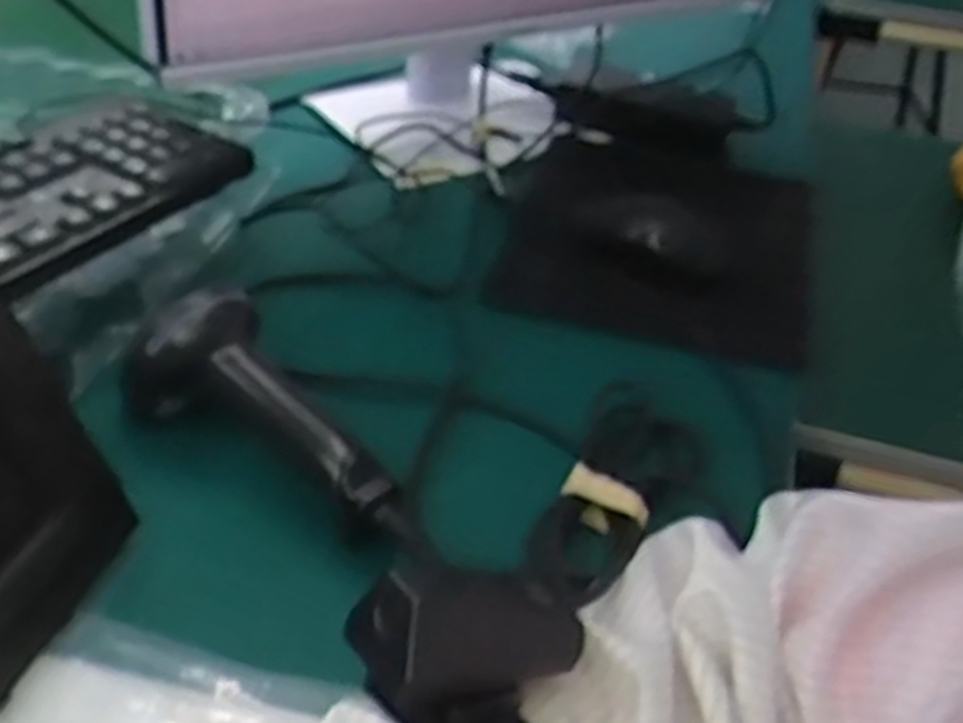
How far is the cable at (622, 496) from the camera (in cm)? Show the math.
Opposite edges: (664, 416), (532, 591)
Physical size ~ 11.0 cm
Size in the image = sqrt((664 - 532)**2 + (591 - 416)**2) = 219 px
Focal length ~ 1020 px
Distance from the camera = focal length * physical size / size in the image = 1020 * 11.0 / 219 = 51.2 cm
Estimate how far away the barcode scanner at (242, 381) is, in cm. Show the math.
Opposite edges: (124, 366), (397, 490)
Physical size ~ 14.6 cm
Size in the image = sqrt((397 - 124)**2 + (490 - 366)**2) = 300 px
Distance from the camera = focal length * physical size / size in the image = 1020 * 14.6 / 300 = 49.6 cm
